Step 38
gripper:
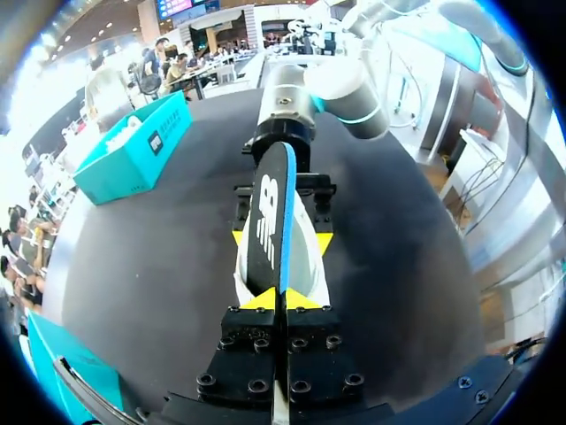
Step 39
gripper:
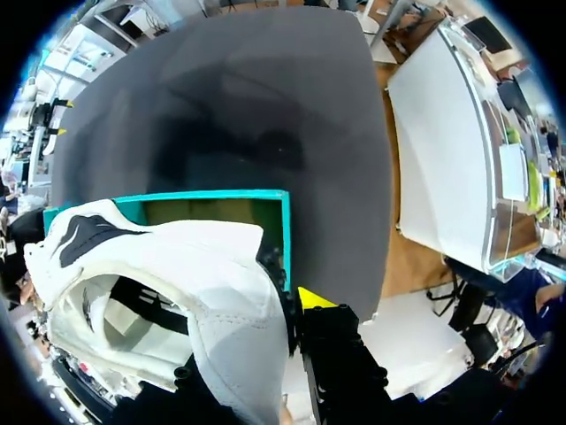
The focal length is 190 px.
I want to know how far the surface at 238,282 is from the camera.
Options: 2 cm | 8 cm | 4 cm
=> 8 cm
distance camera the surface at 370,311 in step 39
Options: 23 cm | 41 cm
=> 41 cm
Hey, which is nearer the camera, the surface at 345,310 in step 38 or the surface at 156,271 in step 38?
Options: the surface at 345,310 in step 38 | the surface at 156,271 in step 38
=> the surface at 345,310 in step 38
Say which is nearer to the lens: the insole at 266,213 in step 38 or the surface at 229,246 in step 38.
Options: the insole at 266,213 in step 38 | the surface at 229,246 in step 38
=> the insole at 266,213 in step 38
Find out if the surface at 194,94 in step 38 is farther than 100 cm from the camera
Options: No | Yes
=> Yes
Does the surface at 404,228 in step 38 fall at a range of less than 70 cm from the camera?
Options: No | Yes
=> Yes
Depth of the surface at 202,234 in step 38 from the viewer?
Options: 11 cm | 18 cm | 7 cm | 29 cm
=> 29 cm
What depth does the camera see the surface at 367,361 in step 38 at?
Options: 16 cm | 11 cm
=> 16 cm
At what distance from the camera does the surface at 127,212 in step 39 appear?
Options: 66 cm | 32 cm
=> 32 cm
